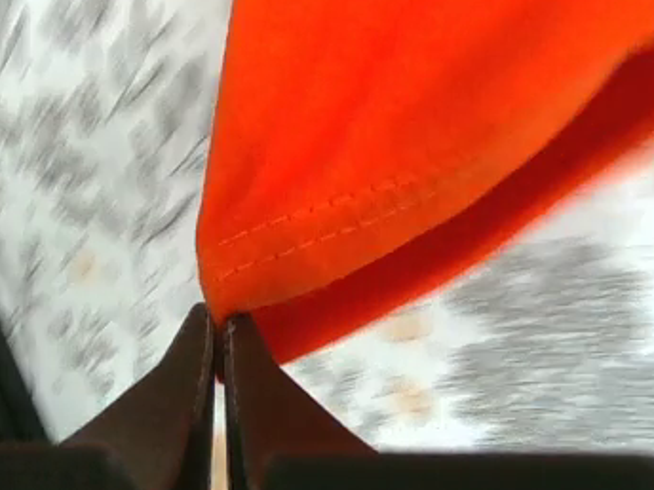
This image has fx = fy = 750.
Operator: Can you tell if the surface at x=343, y=395 is closer to the camera than the surface at x=409, y=92?
Robot: No.
Operator: Which is the closer of the two, the surface at x=19, y=369 or the surface at x=613, y=361?
Robot: The surface at x=613, y=361.
Operator: Work out how far the surface at x=565, y=356 is from the camera's viewpoint. (in inches)
Robot: 10.3 in.
